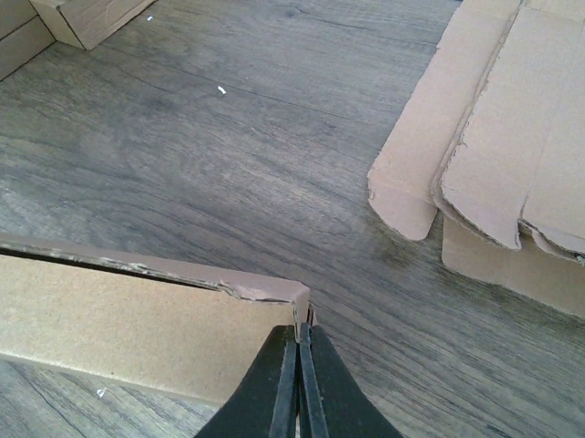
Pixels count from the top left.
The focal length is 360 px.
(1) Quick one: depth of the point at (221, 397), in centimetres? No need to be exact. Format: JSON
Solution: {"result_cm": 9}
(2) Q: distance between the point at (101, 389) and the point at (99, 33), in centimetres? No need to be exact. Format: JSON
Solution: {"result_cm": 40}
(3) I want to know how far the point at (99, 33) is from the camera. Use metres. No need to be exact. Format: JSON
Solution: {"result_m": 0.42}
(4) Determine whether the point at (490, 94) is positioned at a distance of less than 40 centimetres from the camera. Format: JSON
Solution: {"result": true}
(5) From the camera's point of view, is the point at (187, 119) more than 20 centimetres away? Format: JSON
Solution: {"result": true}
